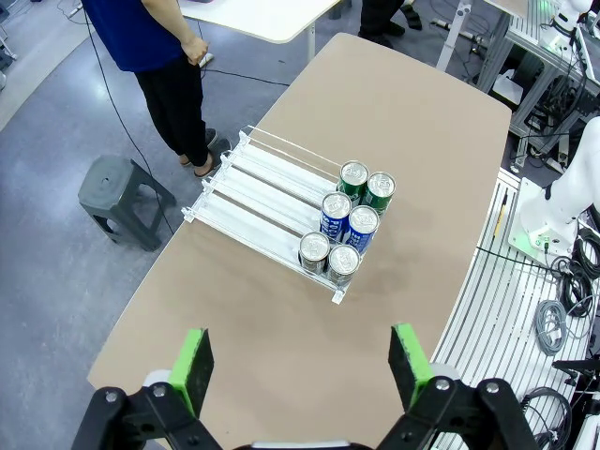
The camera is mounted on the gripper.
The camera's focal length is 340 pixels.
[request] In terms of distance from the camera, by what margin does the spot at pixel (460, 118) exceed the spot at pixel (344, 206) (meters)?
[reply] Estimated 0.25 m.
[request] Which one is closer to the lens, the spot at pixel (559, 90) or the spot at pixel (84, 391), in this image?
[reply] The spot at pixel (84, 391) is closer to the camera.
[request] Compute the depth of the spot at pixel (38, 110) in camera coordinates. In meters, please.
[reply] It's roughly 2.09 m from the lens.
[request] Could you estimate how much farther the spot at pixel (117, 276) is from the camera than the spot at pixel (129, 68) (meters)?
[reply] 0.57 m, approximately.
